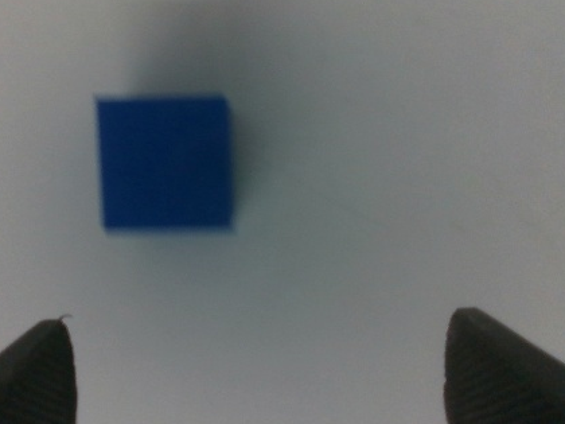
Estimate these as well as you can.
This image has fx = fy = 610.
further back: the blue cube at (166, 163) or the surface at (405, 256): The surface at (405, 256)
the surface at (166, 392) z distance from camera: 28.7 cm
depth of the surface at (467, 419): 11.0 cm
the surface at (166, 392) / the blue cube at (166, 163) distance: 12.2 cm
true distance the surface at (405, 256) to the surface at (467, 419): 17.4 cm
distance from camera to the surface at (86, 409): 28.8 cm
